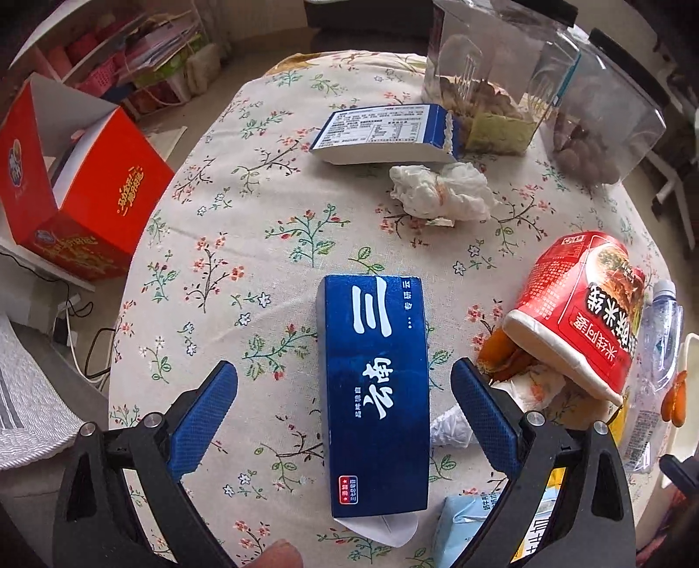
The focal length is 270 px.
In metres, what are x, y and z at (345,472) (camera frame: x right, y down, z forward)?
(0.000, 0.070, 0.086)

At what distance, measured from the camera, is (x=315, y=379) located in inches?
5.90

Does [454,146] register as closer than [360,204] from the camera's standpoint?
Yes

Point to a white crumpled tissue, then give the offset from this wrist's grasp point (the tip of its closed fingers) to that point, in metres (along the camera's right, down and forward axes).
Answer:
(441,192), offset (0.058, -0.092, 0.014)

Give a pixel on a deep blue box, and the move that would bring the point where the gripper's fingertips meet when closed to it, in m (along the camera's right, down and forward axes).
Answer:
[375,393], offset (0.012, 0.004, -0.036)

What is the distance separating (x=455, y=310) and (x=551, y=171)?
0.589ft

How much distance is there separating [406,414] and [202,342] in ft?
0.452

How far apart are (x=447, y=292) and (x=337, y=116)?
0.528ft

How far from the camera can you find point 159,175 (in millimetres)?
464

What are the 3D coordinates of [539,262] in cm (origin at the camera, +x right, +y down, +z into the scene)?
(11.5, -1.6, 12.8)

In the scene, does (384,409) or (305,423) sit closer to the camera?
(384,409)

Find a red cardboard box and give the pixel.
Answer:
(83,192)

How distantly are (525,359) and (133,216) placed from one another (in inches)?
24.38

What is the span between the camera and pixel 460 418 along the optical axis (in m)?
0.118

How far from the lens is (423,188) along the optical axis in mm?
144

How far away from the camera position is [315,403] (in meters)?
0.146

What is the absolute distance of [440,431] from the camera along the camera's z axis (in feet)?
0.394

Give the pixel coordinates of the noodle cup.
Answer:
(581, 306)

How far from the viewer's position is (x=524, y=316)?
10.8 centimetres

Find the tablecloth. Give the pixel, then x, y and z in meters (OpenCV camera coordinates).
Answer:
[261,209], at (-0.060, -0.058, 0.185)

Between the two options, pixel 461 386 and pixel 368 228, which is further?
pixel 368 228

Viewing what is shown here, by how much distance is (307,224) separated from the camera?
0.178 m
